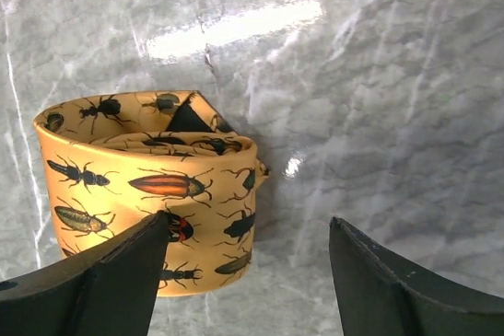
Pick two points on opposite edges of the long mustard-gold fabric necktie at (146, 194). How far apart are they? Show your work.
Actual size ≈ 9.9 cm
Opposite edges: (52, 212), (268, 171)
Size in pixels = √((268 − 52)² + (212 − 171)²) = 220 px
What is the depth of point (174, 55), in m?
0.17
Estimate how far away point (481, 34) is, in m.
0.14
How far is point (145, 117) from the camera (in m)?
0.18
